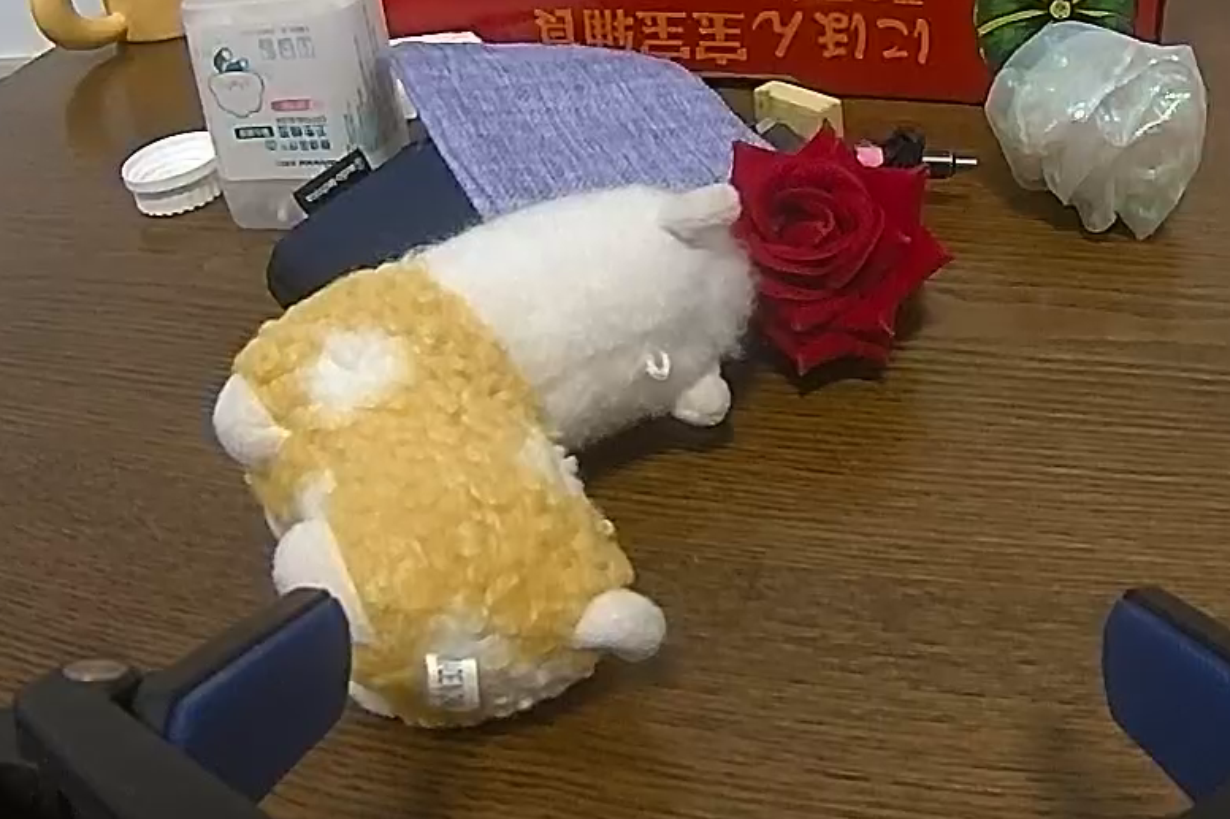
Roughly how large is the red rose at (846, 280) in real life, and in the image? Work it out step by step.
Real span ≈ 5.7 cm
Opposite edges: (824, 130), (860, 366)
Span in the image = √((860 - 824)² + (366 - 130)²) = 239 px
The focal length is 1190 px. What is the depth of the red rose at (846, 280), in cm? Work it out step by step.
Distance = focal length · real span / span in the image = 1190 · 5.7 / 239 = 28.4 cm
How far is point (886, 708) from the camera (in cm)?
20.7
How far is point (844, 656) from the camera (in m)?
0.22
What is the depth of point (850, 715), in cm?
20.7
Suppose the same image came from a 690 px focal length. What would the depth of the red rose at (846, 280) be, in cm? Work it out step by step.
Distance = focal length · real span / span in the image = 690 · 5.7 / 239 = 16.5 cm
